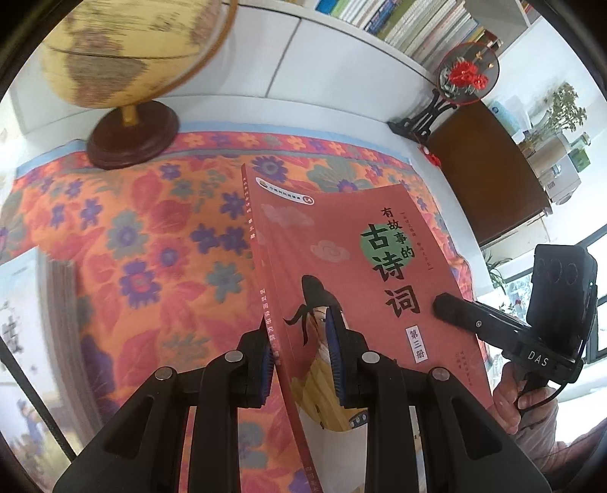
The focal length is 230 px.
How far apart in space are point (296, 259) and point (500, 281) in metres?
1.946

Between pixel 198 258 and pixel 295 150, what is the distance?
213mm

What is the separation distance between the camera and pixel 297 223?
158mm

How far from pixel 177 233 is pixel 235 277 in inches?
2.75

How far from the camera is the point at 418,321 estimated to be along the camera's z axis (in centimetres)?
14.7

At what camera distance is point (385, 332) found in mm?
142

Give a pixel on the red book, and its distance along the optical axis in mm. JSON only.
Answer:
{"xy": [361, 273], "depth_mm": 161}

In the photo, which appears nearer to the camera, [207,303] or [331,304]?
[331,304]

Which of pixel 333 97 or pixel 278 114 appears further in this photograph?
pixel 333 97

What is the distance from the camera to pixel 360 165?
36.0 centimetres

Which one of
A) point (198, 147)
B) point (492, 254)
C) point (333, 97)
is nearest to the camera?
point (198, 147)

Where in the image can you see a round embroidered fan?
(465, 73)

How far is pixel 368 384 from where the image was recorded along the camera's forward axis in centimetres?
6.8

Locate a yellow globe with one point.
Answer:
(126,49)

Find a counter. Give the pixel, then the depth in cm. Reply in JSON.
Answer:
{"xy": [159, 235], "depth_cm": 18.9}

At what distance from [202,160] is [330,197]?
0.163 metres

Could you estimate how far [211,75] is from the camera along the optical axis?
10.87 inches

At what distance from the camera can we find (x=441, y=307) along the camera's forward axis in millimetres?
145

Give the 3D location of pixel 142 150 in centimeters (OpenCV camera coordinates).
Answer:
(-18.9, -12.1, 20.9)

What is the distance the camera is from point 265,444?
0.153 meters

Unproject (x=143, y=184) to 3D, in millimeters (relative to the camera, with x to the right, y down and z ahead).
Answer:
(-164, -71, 194)
